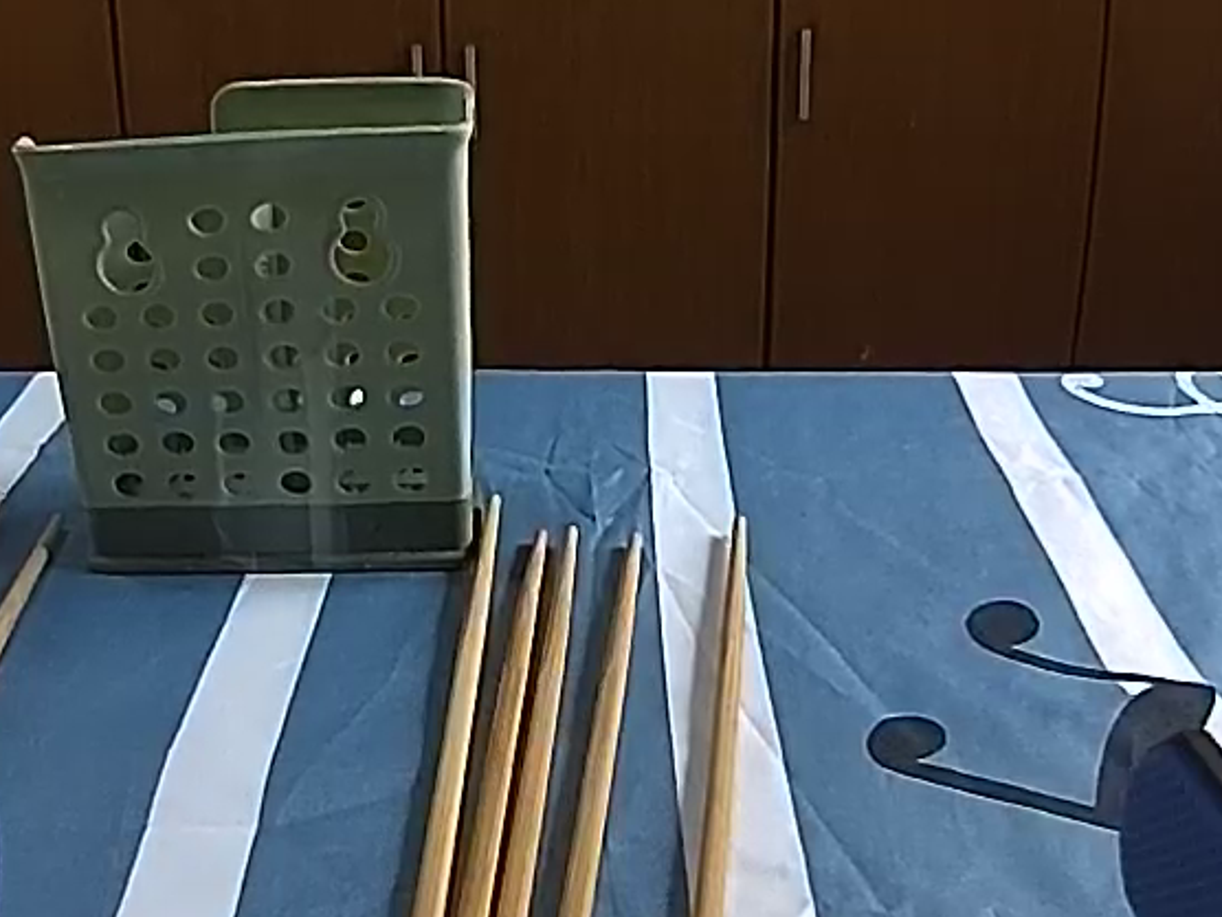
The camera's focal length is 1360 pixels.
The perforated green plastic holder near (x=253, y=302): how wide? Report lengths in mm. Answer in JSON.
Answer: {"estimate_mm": 129}
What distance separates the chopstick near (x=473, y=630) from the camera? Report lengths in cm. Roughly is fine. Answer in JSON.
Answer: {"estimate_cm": 38}
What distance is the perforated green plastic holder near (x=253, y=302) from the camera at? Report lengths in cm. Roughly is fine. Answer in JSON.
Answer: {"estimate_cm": 39}
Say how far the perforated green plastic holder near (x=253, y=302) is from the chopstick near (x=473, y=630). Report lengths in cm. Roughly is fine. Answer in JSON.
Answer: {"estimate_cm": 11}
